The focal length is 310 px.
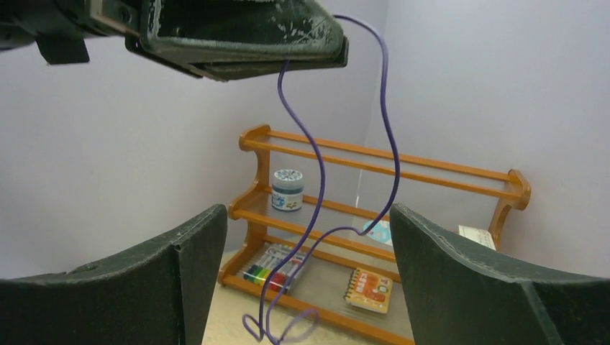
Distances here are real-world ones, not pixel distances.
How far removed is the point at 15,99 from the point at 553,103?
854mm

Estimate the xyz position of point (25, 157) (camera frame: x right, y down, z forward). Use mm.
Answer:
(-491, -34, 531)

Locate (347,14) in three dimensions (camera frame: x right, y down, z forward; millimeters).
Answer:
(83, -375, 710)

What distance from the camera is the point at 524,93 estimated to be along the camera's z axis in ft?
1.695

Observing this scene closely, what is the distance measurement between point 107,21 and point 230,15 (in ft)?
0.162

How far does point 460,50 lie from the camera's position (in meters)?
0.606

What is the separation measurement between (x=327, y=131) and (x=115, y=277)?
2.531ft

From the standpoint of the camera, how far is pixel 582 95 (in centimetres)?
45.1

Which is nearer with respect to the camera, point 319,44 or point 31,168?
point 319,44

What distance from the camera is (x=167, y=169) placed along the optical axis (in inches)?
25.84

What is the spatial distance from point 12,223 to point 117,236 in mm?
168

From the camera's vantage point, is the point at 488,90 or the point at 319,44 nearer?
the point at 319,44

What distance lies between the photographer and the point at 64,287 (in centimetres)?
5.1

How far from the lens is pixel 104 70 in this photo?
0.539 metres

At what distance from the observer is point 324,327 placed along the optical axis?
22.35 inches

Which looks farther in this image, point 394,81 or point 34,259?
point 394,81

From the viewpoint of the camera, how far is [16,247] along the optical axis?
0.575 meters
